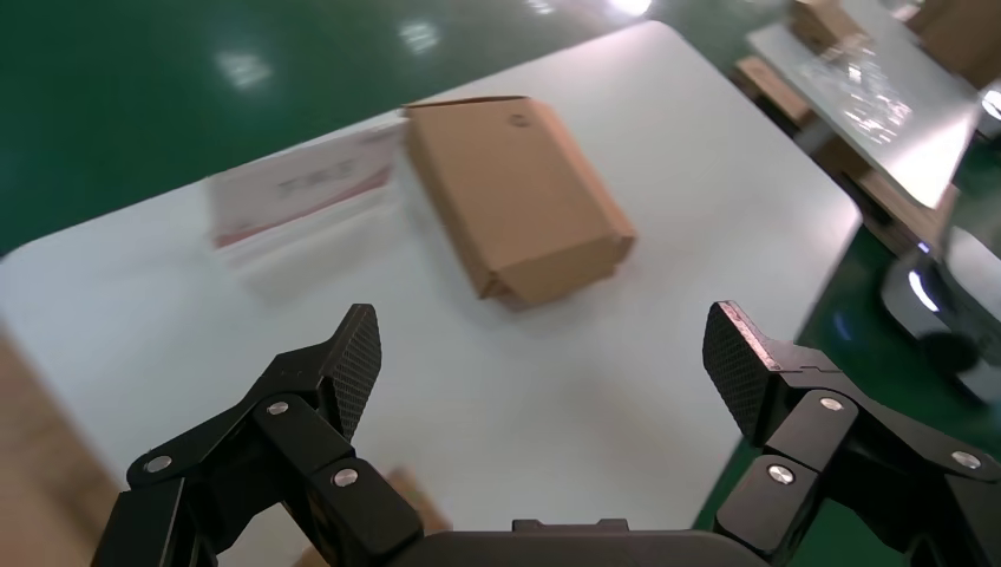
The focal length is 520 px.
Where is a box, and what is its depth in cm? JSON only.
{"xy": [536, 223], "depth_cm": 54.1}
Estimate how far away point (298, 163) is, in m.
0.458
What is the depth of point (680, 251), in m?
0.714
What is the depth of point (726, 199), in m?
0.815
